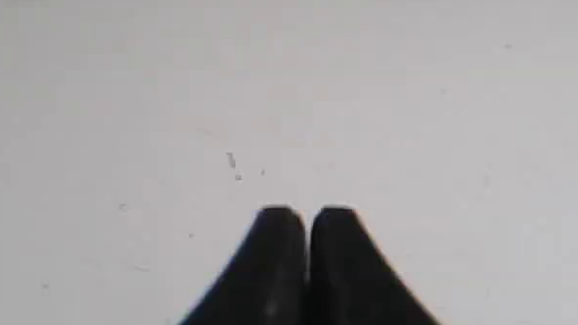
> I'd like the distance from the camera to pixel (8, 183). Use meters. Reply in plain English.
Roughly 0.40 meters.
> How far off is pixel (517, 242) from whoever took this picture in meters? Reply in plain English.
It's about 0.38 meters away.
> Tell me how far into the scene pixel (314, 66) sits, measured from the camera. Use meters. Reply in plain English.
About 0.48 meters.
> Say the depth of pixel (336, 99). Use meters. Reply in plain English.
Depth: 0.45 meters.
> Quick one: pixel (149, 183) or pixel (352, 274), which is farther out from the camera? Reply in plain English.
Pixel (149, 183), it's more distant.
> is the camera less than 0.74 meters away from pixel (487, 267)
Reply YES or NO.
YES
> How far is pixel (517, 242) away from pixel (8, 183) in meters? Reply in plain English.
About 0.22 meters, straight-line.
